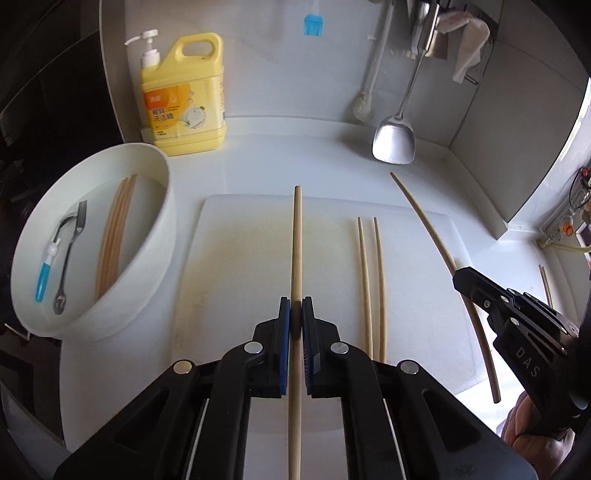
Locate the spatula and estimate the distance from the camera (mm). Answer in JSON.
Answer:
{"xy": [393, 142], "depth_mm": 364}

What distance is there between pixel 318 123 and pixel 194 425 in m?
0.47

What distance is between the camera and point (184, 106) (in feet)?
0.89

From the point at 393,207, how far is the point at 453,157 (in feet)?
1.08

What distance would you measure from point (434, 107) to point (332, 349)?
1.794 feet

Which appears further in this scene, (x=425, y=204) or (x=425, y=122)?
(x=425, y=122)

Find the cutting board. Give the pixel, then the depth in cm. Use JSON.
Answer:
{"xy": [240, 259], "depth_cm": 23.5}

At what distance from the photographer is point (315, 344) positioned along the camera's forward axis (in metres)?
0.08

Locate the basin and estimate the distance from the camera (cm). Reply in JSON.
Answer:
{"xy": [148, 259], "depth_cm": 16.4}

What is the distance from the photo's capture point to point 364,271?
23.9 cm

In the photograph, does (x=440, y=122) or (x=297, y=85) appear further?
(x=440, y=122)

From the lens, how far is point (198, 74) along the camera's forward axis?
0.774 feet

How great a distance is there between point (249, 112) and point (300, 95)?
103 mm

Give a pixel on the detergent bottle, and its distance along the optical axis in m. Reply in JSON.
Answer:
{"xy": [185, 96], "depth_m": 0.259}

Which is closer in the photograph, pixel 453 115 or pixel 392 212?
pixel 392 212

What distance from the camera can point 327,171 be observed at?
35.5cm

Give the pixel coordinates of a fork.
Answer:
[80,221]

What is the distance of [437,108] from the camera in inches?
14.46

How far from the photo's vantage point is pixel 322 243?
258 mm

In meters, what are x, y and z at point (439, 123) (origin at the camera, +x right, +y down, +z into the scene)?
(0.343, -0.294, 0.401)

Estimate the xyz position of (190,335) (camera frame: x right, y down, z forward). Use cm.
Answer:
(-9.8, 8.2, 18.4)

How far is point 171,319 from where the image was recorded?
194 millimetres
